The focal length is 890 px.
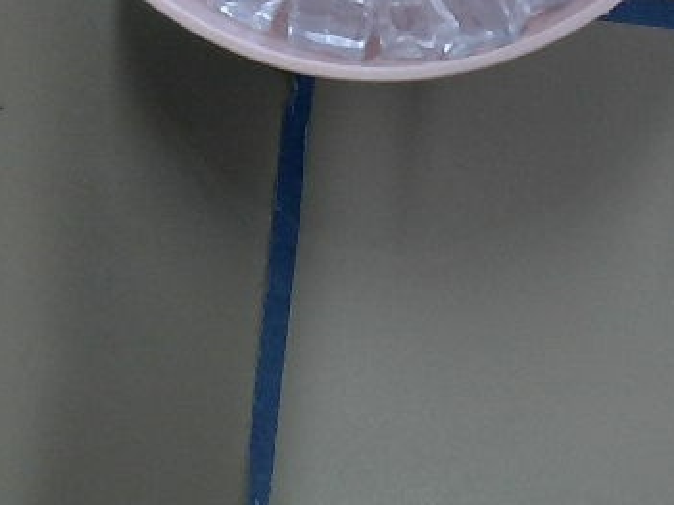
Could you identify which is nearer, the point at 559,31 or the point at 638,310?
the point at 559,31

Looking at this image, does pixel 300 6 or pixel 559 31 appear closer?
pixel 559 31

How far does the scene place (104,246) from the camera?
34.4cm

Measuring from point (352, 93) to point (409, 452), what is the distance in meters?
0.14

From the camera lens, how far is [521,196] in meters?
0.32

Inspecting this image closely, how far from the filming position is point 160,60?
339mm

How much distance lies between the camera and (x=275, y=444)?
1.111 ft

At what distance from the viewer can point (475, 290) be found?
327mm

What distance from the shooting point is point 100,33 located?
13.45 inches

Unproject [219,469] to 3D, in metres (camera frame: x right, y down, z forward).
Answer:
(-0.045, 0.083, 0.342)

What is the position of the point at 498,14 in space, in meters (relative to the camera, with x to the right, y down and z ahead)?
(0.048, -0.071, 0.265)

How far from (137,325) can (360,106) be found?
0.12 meters

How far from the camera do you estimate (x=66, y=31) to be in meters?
0.34

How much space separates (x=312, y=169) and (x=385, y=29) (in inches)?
2.93

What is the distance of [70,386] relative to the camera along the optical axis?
0.35 m

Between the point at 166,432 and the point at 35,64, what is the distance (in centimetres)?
14.6

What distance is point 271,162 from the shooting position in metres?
0.34

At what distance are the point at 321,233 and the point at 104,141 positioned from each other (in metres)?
0.09

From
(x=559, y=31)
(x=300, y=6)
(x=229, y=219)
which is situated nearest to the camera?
(x=559, y=31)

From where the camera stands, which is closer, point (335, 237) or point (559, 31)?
point (559, 31)

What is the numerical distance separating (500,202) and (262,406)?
0.12 m

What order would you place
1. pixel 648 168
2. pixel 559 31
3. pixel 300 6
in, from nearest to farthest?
pixel 559 31 → pixel 300 6 → pixel 648 168

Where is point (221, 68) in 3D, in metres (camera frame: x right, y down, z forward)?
(-0.042, -0.067, 0.336)
